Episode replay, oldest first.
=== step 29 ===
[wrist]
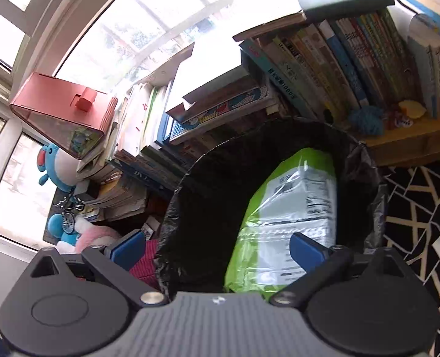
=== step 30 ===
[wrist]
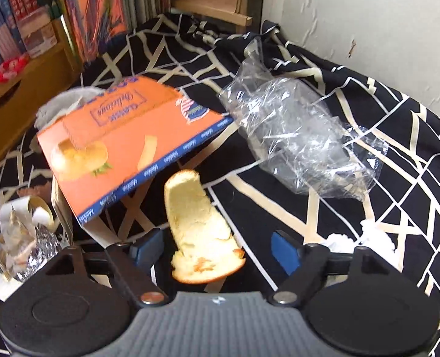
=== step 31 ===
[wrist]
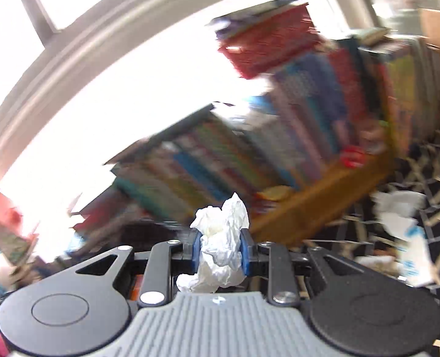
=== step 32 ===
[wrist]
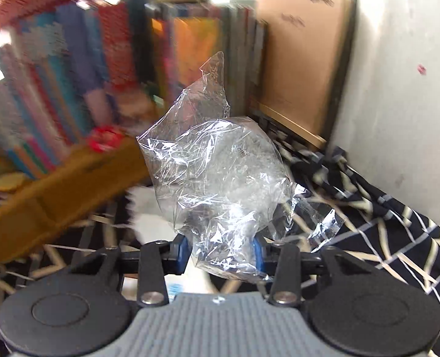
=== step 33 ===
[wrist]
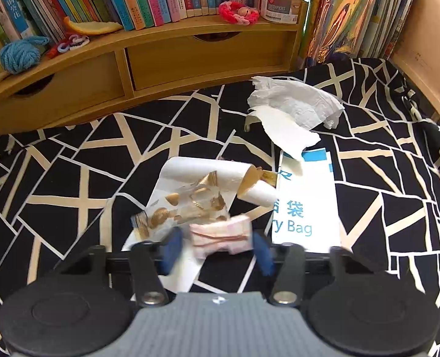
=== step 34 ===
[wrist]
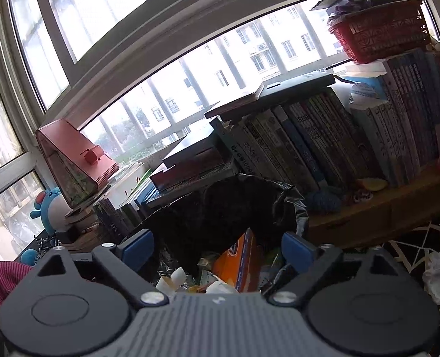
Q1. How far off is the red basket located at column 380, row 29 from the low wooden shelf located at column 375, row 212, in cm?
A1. 32.8

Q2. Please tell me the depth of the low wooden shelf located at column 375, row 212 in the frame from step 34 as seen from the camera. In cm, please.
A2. 33.9

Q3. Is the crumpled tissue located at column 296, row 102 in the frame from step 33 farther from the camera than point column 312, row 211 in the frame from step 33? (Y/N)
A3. Y.

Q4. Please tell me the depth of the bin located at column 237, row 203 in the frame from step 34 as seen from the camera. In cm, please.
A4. 33.3

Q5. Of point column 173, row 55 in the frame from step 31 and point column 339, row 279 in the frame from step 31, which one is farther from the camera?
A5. point column 173, row 55 in the frame from step 31

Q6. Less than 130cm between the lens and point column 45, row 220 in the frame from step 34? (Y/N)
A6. Y.

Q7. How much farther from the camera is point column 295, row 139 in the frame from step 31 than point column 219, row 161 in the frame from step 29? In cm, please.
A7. 5.3

